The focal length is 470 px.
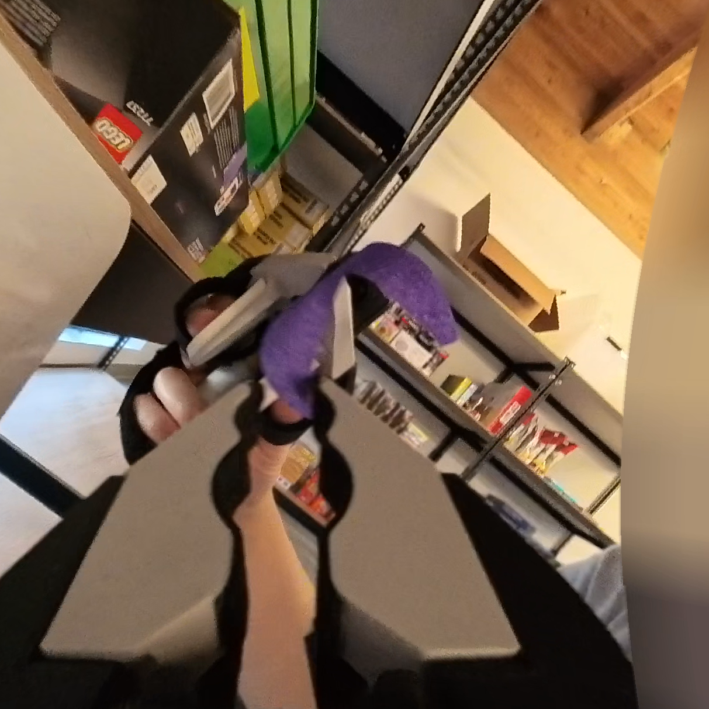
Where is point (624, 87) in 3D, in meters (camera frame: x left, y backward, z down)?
(-1.687, -3.642, -1.649)

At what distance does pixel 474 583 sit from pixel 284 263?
13.7 centimetres

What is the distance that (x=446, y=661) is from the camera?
59mm

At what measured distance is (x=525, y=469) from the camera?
3.010 m

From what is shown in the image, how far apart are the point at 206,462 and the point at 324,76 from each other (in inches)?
41.01

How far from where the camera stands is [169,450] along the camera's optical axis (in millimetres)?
95

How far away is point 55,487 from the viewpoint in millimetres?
1033

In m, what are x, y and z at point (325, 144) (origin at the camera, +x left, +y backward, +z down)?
(0.083, -1.192, -0.470)

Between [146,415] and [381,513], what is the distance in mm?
169

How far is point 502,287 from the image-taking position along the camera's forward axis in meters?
3.159

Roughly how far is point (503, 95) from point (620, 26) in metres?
0.658

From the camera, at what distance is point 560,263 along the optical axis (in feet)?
12.269

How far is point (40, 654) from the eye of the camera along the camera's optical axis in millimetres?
53

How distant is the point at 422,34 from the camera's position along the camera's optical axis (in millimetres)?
794

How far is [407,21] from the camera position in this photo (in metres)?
0.792

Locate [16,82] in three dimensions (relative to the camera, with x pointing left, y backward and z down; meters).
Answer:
(0.072, -0.100, -0.056)
